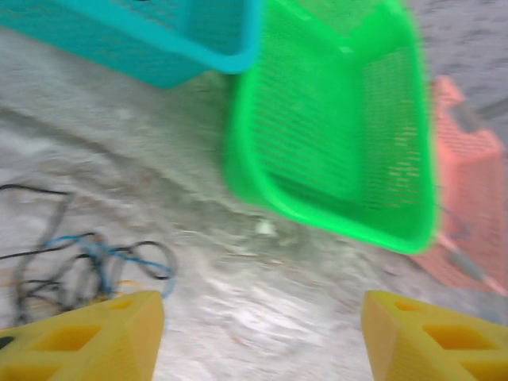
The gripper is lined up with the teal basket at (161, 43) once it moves 6.5 centimeters to the left and 7.2 centimeters up.
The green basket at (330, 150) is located 35.4 centimeters from the end effector's fingertips.
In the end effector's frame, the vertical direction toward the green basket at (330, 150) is down.
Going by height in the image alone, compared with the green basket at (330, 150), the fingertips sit lower.
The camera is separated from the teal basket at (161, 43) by 19.9 centimeters.
